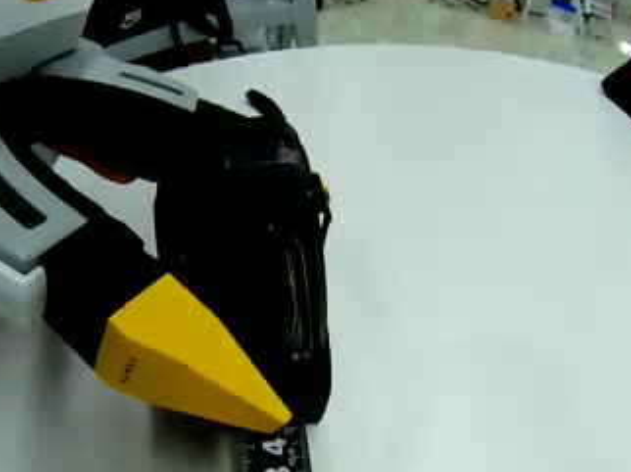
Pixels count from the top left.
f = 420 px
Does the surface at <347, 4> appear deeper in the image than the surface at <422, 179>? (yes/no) yes
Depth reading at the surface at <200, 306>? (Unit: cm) ~10.8 cm
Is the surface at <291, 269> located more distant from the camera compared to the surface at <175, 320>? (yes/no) yes
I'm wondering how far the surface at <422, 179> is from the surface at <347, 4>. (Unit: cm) ~362.4 cm
